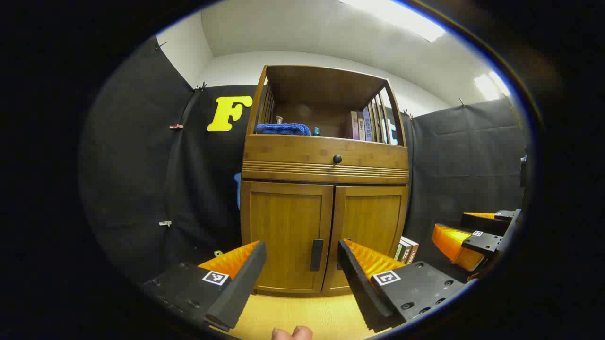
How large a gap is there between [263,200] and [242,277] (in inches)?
14.36

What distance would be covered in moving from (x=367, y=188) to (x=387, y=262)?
381 mm

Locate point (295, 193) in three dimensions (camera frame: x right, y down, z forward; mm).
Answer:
(-17, 69, 435)

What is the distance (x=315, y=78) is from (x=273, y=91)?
262 mm

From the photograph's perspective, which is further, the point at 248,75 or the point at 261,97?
the point at 248,75

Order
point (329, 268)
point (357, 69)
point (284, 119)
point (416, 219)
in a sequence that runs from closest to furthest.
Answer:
point (329, 268) → point (284, 119) → point (416, 219) → point (357, 69)

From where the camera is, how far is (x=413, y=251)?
1.516 ft

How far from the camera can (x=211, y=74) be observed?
2.927 ft

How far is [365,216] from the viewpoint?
437 millimetres

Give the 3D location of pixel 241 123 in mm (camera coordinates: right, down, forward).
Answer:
(-382, -356, 869)

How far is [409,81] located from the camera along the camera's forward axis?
1.376 m

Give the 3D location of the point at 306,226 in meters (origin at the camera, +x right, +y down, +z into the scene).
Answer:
(0.014, 0.186, 0.431)

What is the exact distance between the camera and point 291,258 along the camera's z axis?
42.2 centimetres

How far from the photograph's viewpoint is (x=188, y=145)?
2.569ft

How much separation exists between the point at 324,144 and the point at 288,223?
11.62 inches

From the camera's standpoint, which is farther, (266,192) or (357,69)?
(357,69)

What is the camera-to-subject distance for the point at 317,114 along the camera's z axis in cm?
86.8

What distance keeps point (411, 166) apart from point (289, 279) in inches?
52.41

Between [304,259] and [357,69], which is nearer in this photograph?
[304,259]

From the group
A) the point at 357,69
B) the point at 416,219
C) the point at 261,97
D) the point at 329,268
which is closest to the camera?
the point at 329,268

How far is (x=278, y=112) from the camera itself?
0.859 metres

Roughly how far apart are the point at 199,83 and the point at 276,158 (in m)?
1.209

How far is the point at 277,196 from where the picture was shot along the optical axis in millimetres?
434
